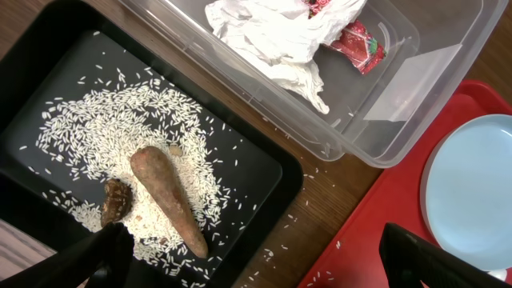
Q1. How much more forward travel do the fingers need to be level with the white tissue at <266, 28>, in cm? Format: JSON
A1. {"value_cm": 20.5}

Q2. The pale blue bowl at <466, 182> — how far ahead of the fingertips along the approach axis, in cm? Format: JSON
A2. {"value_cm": 19.3}

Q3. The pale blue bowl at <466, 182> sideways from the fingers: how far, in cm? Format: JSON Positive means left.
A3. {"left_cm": -25.9}

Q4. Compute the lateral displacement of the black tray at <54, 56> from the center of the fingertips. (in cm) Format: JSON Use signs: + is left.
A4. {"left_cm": 19.2}

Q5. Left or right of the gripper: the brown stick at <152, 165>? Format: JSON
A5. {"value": "left"}

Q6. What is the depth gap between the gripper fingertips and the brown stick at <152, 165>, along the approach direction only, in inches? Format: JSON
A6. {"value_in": 5.1}

